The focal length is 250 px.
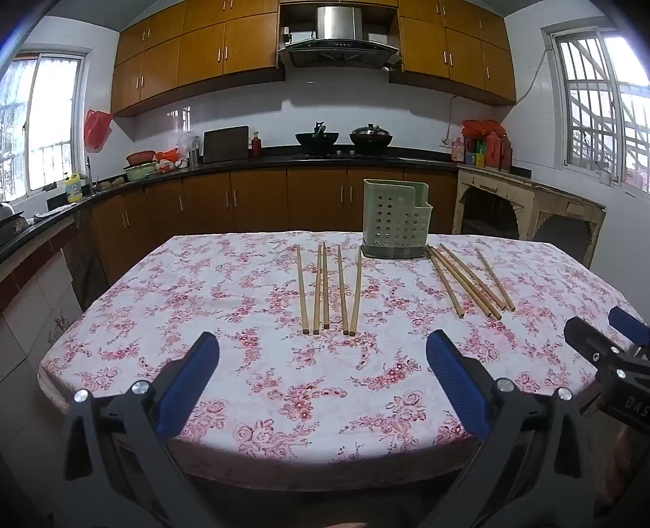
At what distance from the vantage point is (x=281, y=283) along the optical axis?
394 mm

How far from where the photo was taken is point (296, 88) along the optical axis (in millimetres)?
1714

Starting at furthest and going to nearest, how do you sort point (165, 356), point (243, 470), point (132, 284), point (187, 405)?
point (132, 284) > point (165, 356) > point (243, 470) > point (187, 405)

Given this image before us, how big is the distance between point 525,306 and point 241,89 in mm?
2360

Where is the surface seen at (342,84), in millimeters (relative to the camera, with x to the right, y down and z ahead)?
(155, -1521, 1700)

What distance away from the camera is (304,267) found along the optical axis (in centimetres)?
44.4

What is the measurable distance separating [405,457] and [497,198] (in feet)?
6.497

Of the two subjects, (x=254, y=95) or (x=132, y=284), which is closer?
(x=132, y=284)

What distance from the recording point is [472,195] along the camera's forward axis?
4.925ft

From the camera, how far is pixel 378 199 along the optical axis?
0.432 meters

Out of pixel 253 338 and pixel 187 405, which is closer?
pixel 187 405

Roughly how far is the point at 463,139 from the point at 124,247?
2.900 m

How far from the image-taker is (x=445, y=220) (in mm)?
1646

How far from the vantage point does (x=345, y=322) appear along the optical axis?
30.5 centimetres

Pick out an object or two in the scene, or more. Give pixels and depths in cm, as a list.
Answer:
- tabletop (243, 365): 24.1 cm
- holder (396, 219): 44.6 cm

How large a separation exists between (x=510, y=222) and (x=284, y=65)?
215.5 centimetres

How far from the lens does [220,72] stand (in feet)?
4.319

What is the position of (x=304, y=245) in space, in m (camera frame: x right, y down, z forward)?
(-0.043, -0.042, 0.538)
